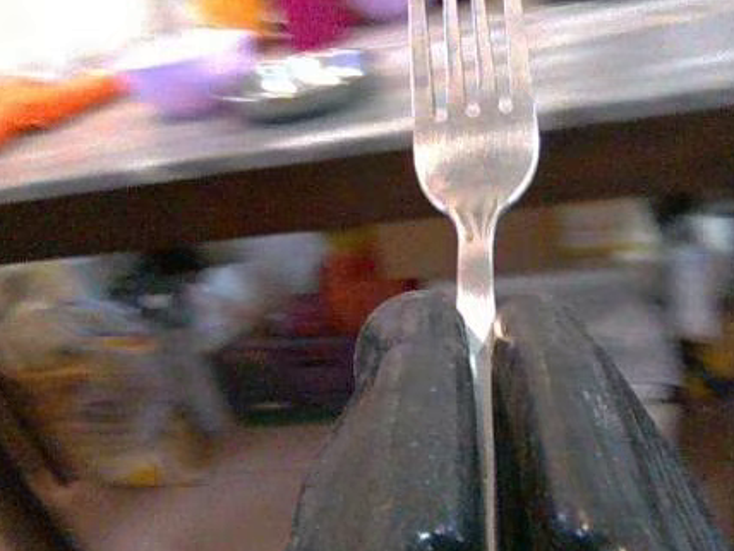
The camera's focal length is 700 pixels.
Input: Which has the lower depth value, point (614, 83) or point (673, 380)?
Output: Point (614, 83) is the nearer one.
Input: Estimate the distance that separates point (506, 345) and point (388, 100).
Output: The distance is about 56.0 cm.
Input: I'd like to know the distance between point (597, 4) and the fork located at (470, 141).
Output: approx 78.1 cm
